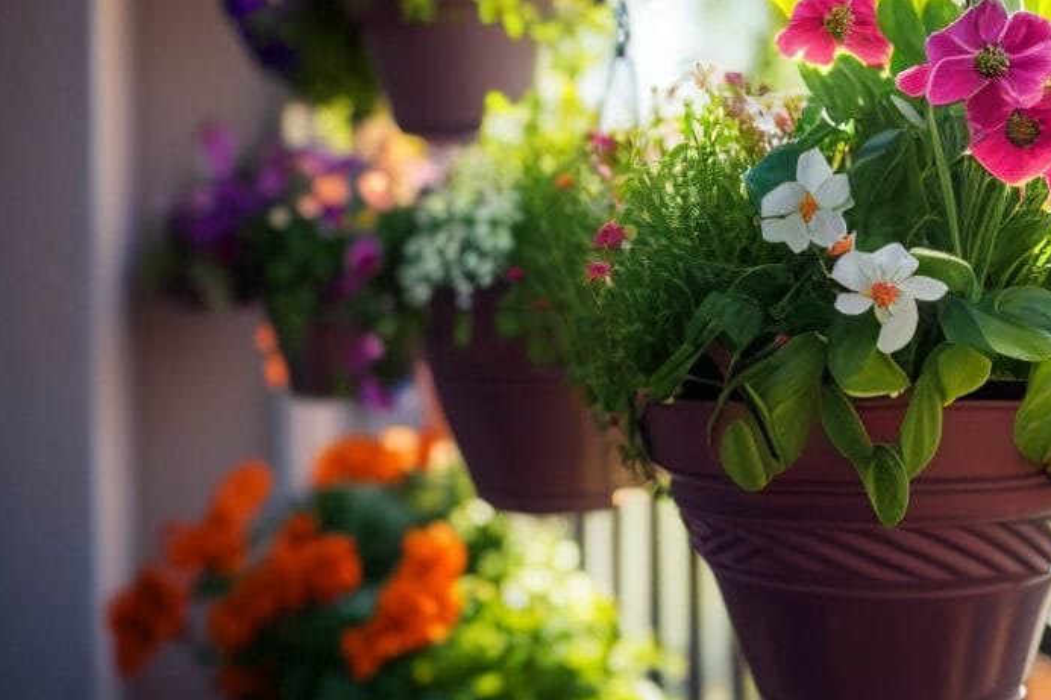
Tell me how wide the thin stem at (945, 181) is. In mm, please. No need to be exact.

~6 mm

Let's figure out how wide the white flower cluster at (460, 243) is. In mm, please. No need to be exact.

~103 mm

